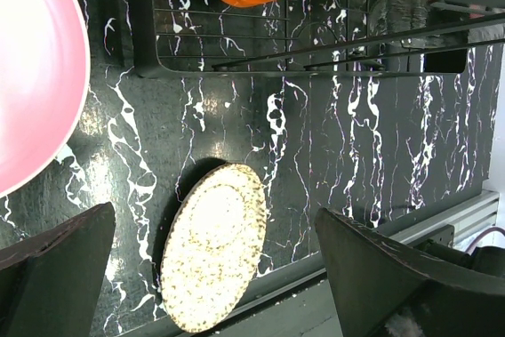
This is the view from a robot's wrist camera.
For horizontal centring in the photo, must the pink plate at pixel [13, 54] travel left or right? Answer: Right.
Does a 20 centimeters forward stroke of the gripper leave the fingertips short of the pink plate at pixel [13, 54]? Answer: No.
